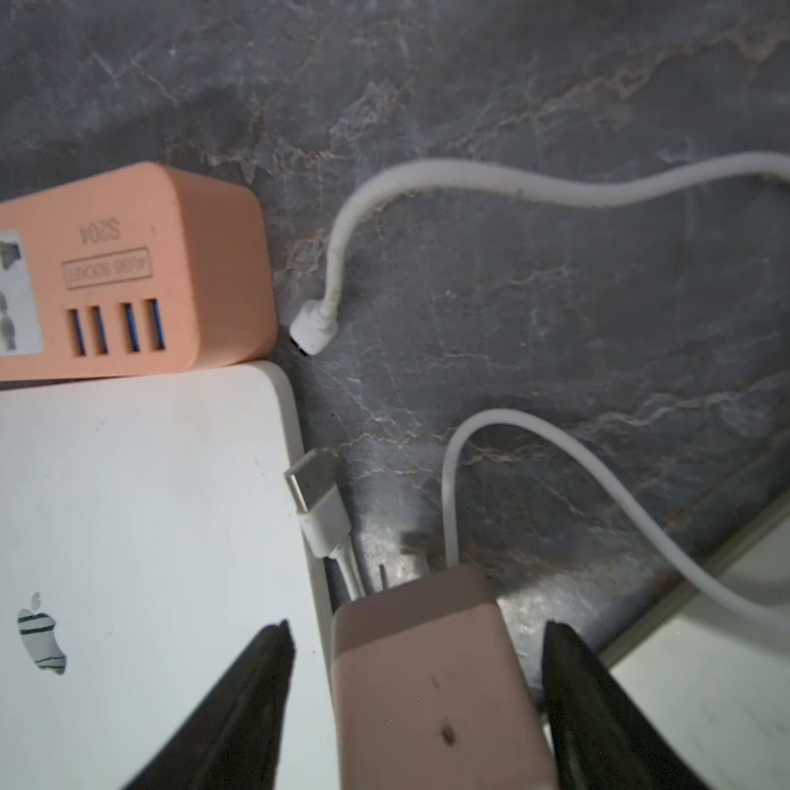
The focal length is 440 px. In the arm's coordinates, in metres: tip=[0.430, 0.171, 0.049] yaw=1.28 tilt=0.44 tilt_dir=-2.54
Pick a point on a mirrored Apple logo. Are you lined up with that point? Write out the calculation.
Mirrored Apple logo: pixel (37, 627)
Spot straight below the gripper: (461, 558)
Error right in the image ≈ -0.190 m
Error up in the image ≈ -0.066 m
Image right, in the arm's axes = (cos(yaw), sin(yaw)) = (cos(1.28), sin(1.28)) = (0.287, 0.958)
Image up, in the arm's axes = (-sin(yaw), cos(yaw)) = (-0.958, 0.287)
Move = error right · image right + error up · image up = -0.190 · (0.287, 0.958) + (-0.066) · (-0.958, 0.287) = (0.009, -0.201) m
New position = tip + move = (0.430, 0.171) + (0.009, -0.201) = (0.439, -0.030) m
Distance to move = √(0.009² + (-0.201)²) = 0.201 m
Lined up (within 0.02 m)? 0.201 ≥ 0.02, so no
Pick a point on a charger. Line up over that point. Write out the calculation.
Charger: pixel (111, 275)
Spot straight below the gripper: (461, 558)
Error right in the image ≈ -0.091 m
Error up in the image ≈ 0.074 m
Image right, in the arm's axes = (cos(yaw), sin(yaw)) = (cos(1.28), sin(1.28)) = (0.287, 0.958)
Image up, in the arm's axes = (-sin(yaw), cos(yaw)) = (-0.958, 0.287)
Move = error right · image right + error up · image up = -0.091 · (0.287, 0.958) + 0.074 · (-0.958, 0.287) = (-0.097, -0.066) m
New position = tip + move = (0.430, 0.171) + (-0.097, -0.066) = (0.333, 0.105) m
Distance to move = √((-0.097)² + (-0.066)²) = 0.117 m
Lined up before moving (within 0.02 m)? 0.117 ≥ 0.02, so no
